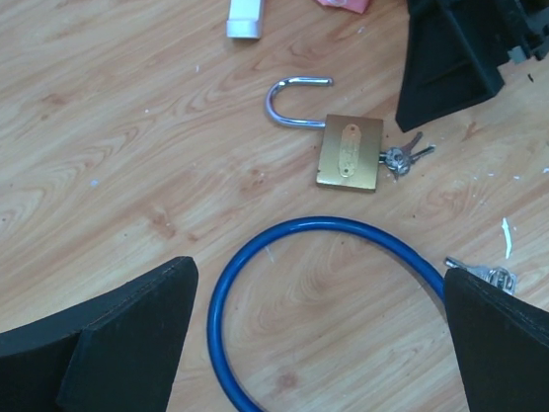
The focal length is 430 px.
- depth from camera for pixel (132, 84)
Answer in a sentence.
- From where the picture was taken, pixel (132, 84) is about 44 centimeters away.
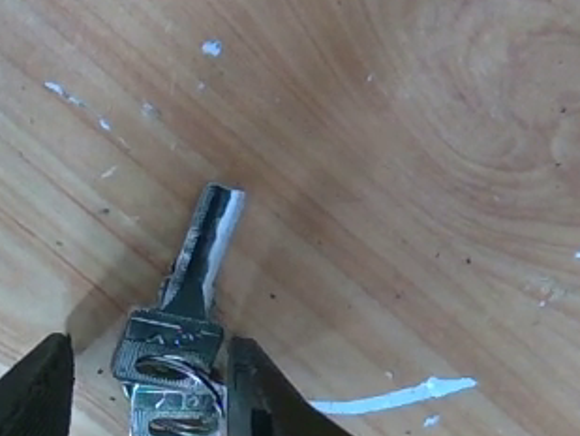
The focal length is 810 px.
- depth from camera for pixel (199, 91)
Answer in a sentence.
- From where the picture was taken, pixel (199, 91) is about 13 centimeters away.
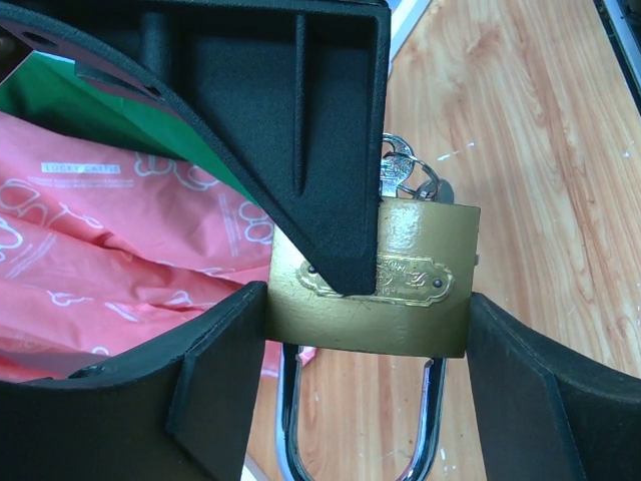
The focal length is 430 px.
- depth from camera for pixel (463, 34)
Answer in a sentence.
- From where the picture was taken, pixel (463, 34) is about 51 centimeters away.
